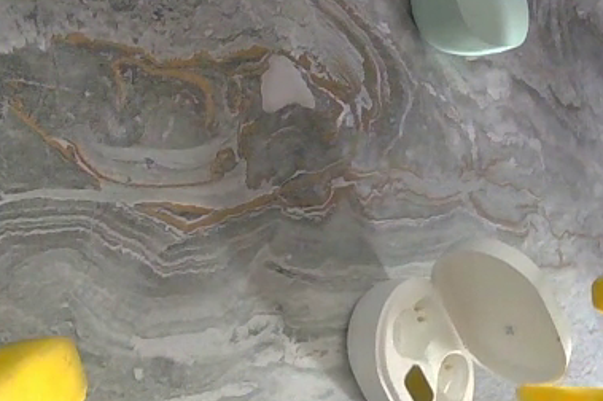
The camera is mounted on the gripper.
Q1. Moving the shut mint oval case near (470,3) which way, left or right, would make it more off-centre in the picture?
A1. right

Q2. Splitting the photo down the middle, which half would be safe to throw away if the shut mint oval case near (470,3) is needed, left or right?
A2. left

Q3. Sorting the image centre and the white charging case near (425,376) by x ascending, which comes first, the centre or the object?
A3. the centre

